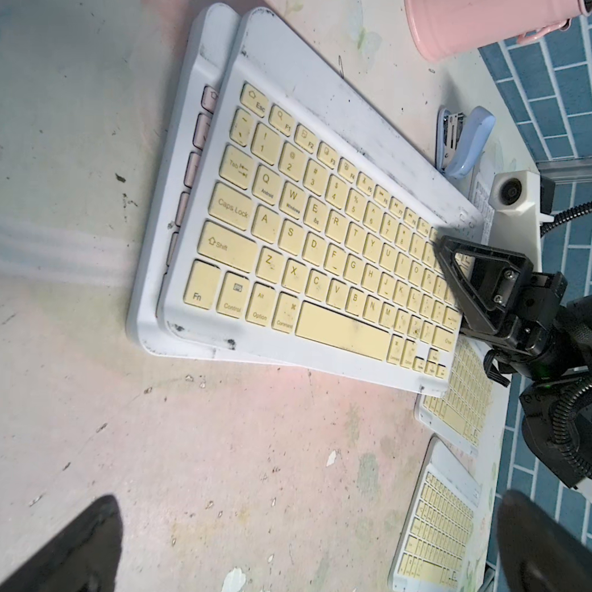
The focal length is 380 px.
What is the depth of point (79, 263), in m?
0.147
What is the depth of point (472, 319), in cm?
29.4
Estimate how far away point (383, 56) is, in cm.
28.7
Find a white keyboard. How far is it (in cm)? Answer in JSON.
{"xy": [304, 279], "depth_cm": 21.5}
